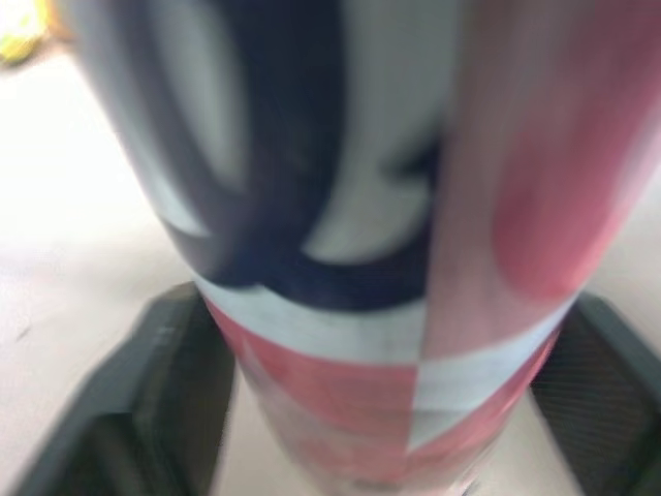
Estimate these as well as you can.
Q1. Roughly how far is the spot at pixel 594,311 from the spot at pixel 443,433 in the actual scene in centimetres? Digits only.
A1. 3.3

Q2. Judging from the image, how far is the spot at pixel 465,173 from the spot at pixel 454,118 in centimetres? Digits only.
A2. 0.7

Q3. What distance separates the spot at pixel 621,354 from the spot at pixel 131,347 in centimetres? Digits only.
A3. 7.4

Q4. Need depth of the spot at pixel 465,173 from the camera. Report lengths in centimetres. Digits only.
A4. 4.5

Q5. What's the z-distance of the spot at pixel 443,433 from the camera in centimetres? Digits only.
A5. 6.2

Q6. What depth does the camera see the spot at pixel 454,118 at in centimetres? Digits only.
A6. 4.1

